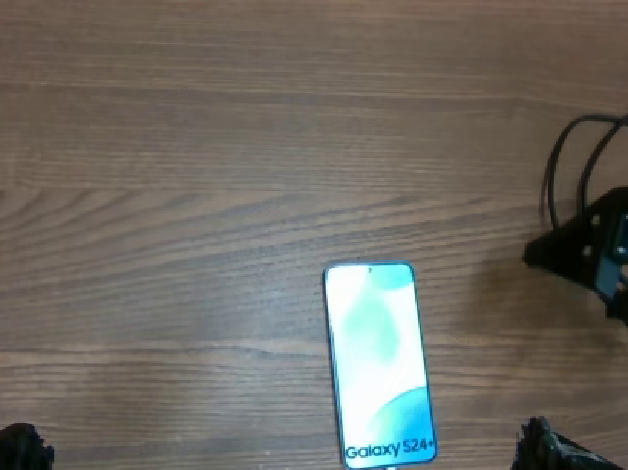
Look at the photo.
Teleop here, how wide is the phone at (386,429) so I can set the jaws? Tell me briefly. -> Something like 7.5 centimetres.
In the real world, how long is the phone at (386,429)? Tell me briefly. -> Probably 15.7 centimetres.
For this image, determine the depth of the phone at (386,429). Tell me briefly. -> Approximately 38.0 centimetres.
